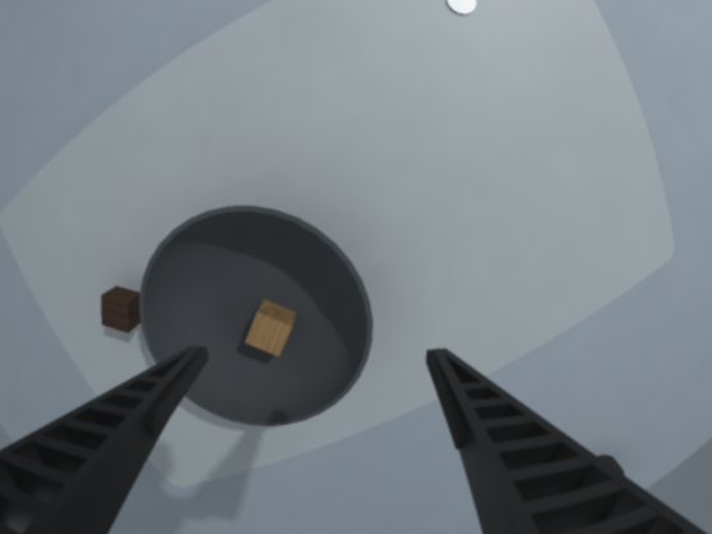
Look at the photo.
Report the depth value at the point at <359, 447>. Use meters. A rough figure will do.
0.28 meters
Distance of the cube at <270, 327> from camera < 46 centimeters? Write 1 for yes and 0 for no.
1
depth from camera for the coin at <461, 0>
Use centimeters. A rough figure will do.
20 centimeters
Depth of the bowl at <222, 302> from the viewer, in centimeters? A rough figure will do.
24 centimeters
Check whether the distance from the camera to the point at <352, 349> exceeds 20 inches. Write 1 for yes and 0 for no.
0
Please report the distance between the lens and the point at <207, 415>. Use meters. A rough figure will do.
0.27 meters
